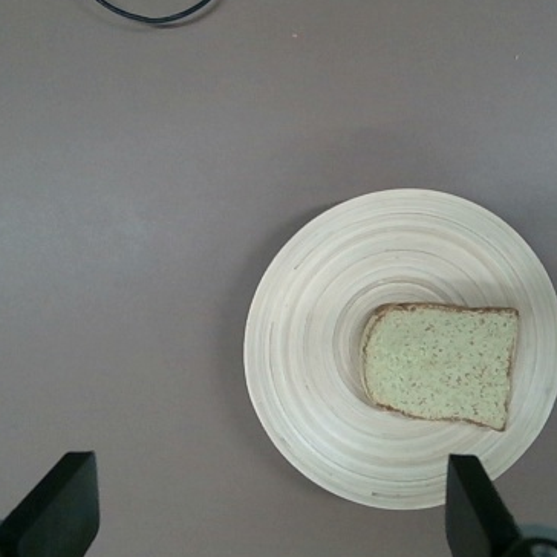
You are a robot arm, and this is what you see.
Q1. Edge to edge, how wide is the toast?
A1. 14 cm

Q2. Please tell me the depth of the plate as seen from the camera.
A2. 57 cm

